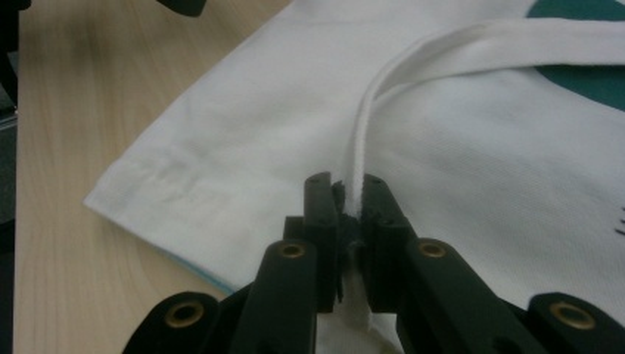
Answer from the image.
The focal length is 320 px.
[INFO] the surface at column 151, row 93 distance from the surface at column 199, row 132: 5.3cm.
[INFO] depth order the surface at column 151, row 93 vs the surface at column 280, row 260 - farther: The surface at column 151, row 93.
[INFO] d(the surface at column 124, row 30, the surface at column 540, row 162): 27.3cm.
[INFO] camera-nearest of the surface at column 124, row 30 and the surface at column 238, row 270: The surface at column 238, row 270.
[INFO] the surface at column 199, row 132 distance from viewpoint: 16.6cm.
